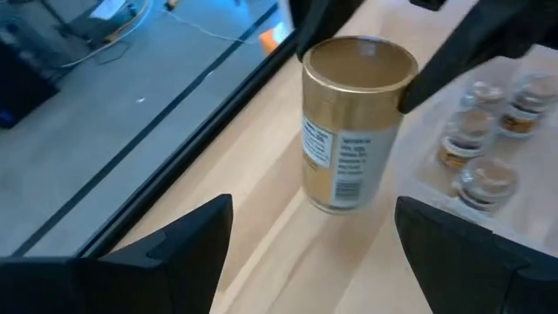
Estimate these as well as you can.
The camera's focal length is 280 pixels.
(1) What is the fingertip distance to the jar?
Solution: ~0.056 m
